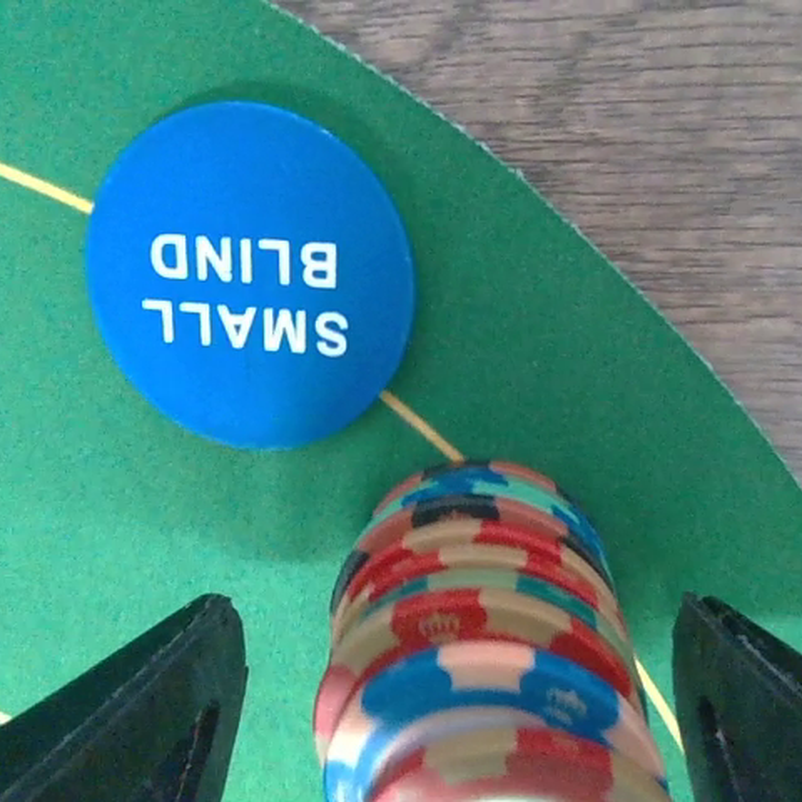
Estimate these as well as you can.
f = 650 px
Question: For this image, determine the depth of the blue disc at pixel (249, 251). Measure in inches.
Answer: about 3.6 inches

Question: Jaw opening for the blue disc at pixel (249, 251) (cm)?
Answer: about 4.9 centimeters

